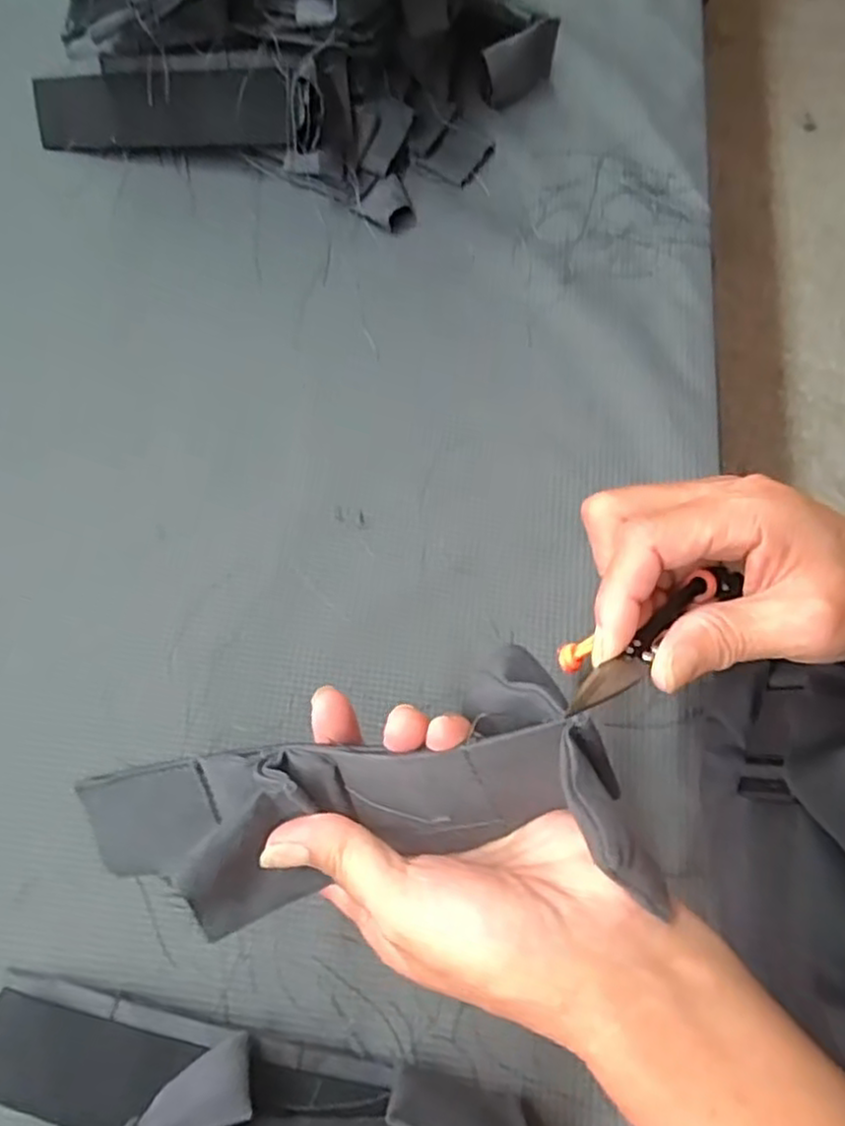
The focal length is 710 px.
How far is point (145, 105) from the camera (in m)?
0.43
